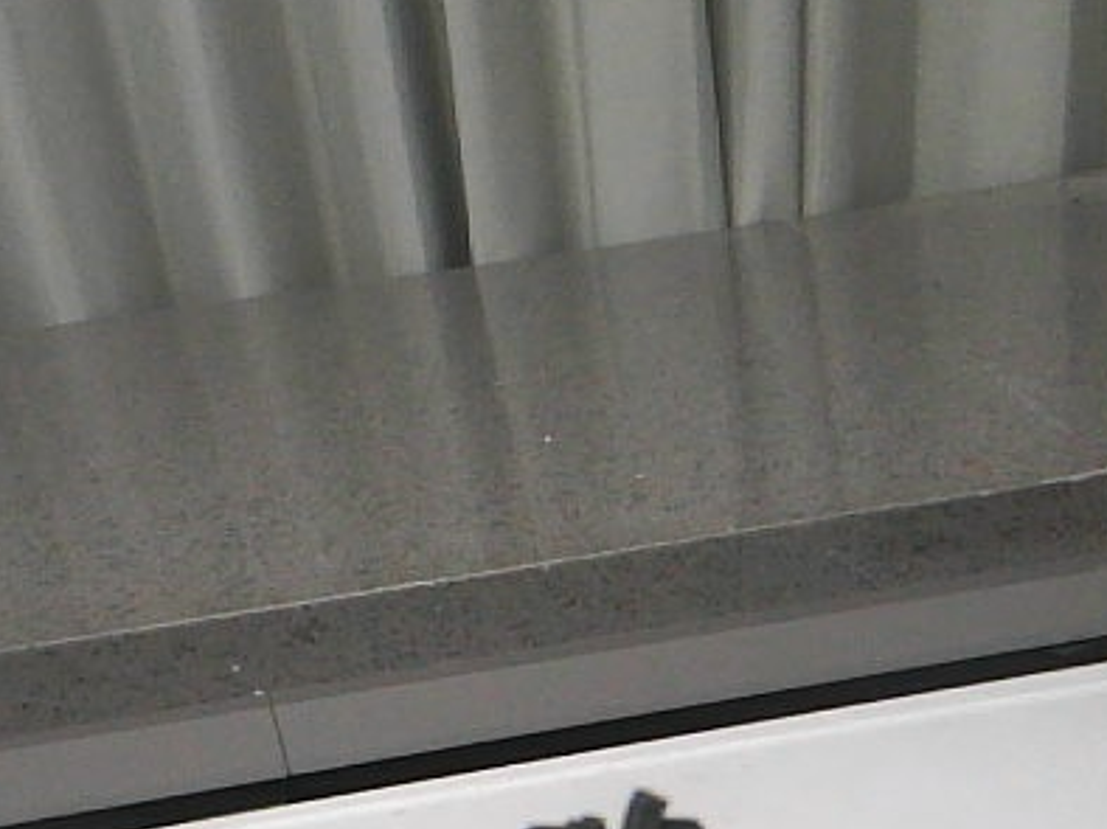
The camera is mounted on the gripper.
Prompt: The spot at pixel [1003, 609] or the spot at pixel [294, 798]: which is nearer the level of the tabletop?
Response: The one that's lower is the spot at pixel [294, 798].

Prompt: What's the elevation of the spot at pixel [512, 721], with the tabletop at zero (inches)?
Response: Measured up from the tabletop, the spot at pixel [512, 721] is at 0.8 inches.

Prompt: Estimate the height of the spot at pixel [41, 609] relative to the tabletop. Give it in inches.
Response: Relative to the tabletop, the height of the spot at pixel [41, 609] is 3.7 inches.

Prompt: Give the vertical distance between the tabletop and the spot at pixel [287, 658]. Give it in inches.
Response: Relative to the tabletop, the height of the spot at pixel [287, 658] is 2.8 inches.

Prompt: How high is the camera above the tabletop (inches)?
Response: The lens's height over the tabletop is 13.0 inches.

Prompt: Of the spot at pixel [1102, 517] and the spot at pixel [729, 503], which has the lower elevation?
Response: The one that's lower is the spot at pixel [1102, 517].

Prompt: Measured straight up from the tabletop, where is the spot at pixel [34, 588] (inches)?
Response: The spot at pixel [34, 588] is 3.7 inches above the tabletop.

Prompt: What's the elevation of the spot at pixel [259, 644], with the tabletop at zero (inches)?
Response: Relative to the tabletop, the height of the spot at pixel [259, 644] is 3.1 inches.

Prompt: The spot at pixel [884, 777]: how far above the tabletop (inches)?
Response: Relative to the tabletop, the height of the spot at pixel [884, 777] is 0.0 inches.

